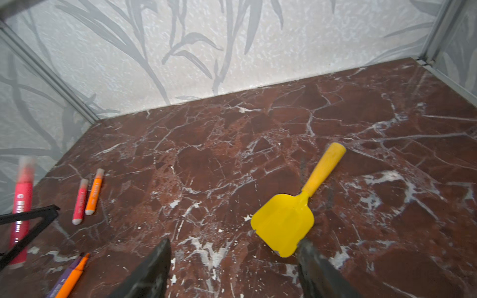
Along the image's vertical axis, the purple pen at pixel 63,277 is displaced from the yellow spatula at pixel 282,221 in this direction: down.
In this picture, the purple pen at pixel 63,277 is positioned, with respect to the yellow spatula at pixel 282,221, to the left.
